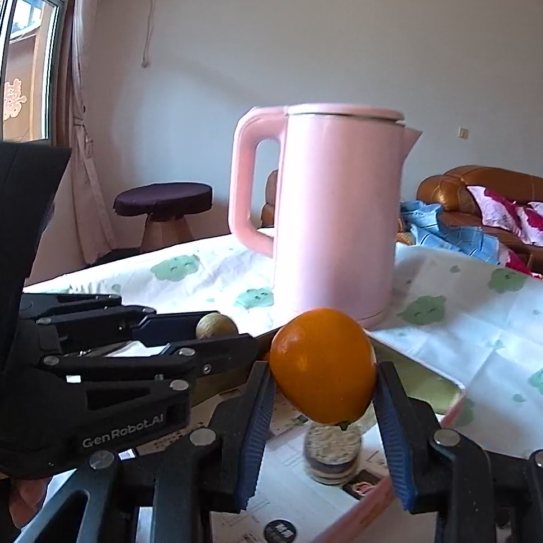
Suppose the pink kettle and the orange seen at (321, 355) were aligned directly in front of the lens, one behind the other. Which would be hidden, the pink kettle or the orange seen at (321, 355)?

the pink kettle

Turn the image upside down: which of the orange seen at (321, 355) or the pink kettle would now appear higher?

the orange

